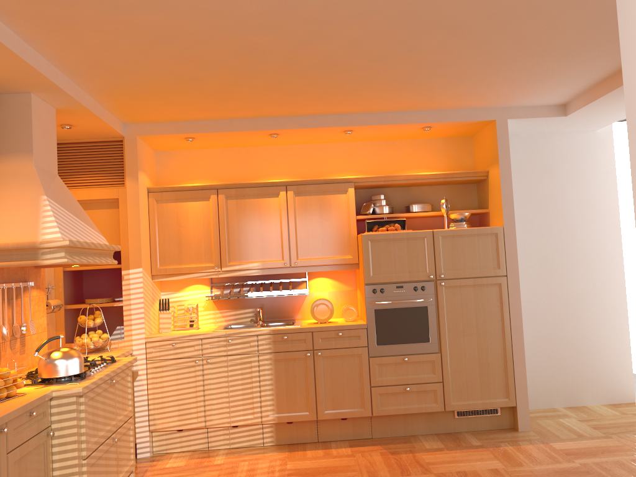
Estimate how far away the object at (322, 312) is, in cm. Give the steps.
Endpoints: (322, 298), (322, 323)
True span ≈ 21.3 cm
Apparent span = 323 − 298 = 25 px
Focal length ≈ 550 px
Distance from the camera = focal length × true span ÷ apparent span = 550 × 21.3 ÷ 25 = 468.6 cm
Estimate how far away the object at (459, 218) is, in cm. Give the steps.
Endpoints: (448, 215), (471, 215)
True span ≈ 19.3 cm
Apparent span = 471 − 448 = 23 px
Distance from the camera = focal length × true span ÷ apparent span = 550 × 19.3 ÷ 23 = 461.5 cm
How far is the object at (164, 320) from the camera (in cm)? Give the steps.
Endpoints: (165, 310), (165, 333)
True span ≈ 18.9 cm
Apparent span = 333 − 310 = 23 px
Distance from the camera = focal length × true span ÷ apparent span = 550 × 18.9 ÷ 23 = 452.0 cm
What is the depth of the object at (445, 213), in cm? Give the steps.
Endpoints: (444, 198), (446, 229)
True span ≈ 27.3 cm
Apparent span = √((446 − 444)² + (229 − 198)²) = 31 px
Distance from the camera = focal length × true span ÷ apparent span = 550 × 27.3 ÷ 31 = 484.4 cm
